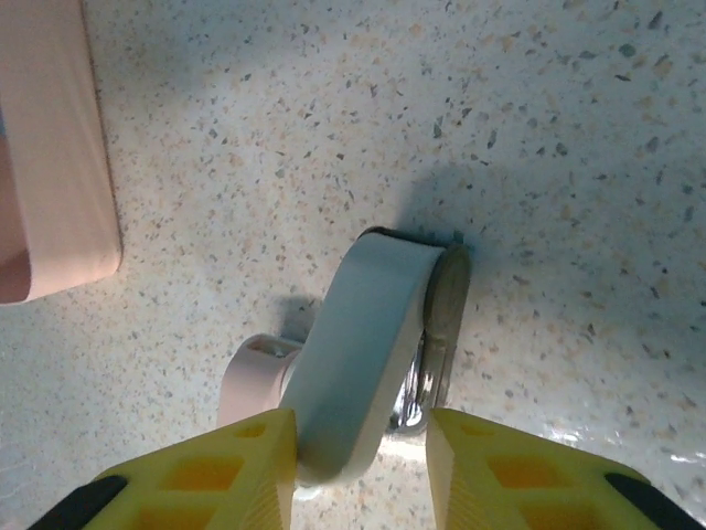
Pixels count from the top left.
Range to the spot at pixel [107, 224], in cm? Depth: 21.6 cm.
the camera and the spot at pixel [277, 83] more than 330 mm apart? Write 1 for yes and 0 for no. 0
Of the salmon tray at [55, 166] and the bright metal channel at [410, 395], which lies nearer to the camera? The closer one is the bright metal channel.
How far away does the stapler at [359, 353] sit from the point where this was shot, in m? About 0.098 m.
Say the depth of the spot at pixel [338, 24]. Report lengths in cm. The spot at pixel [338, 24] sits about 13.6 cm away.
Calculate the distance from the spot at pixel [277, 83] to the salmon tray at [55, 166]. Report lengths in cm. The distance is about 11.6 cm.
